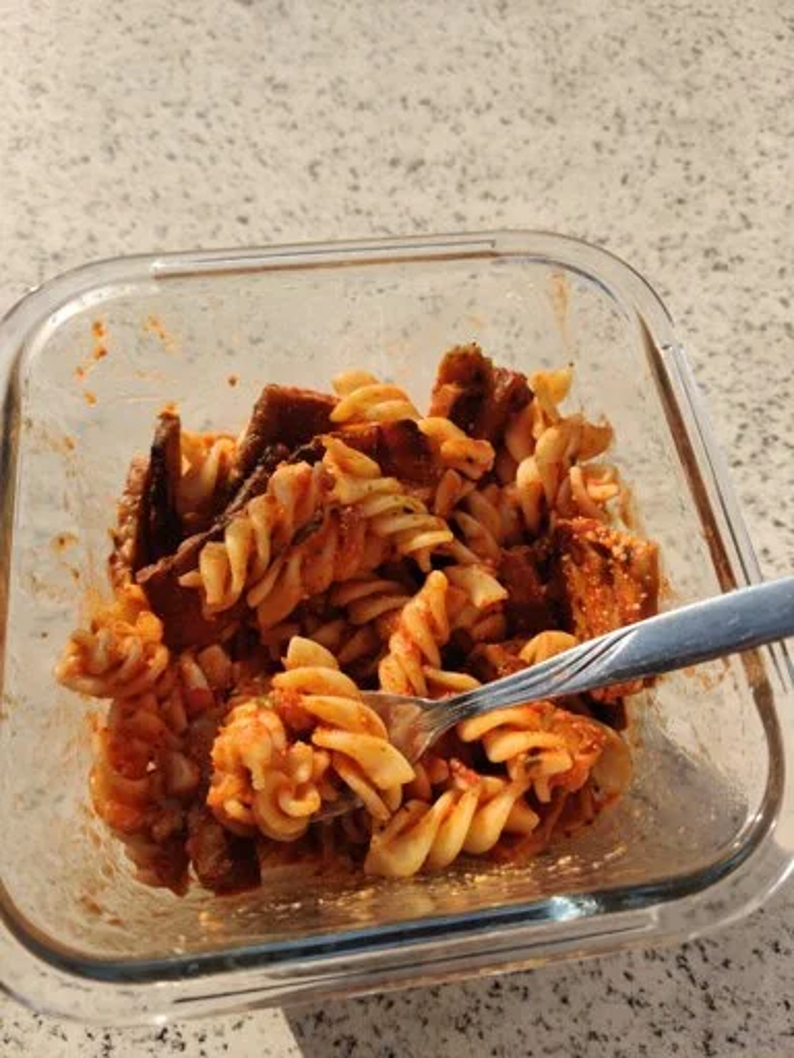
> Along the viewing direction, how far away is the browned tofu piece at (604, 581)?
0.294 m
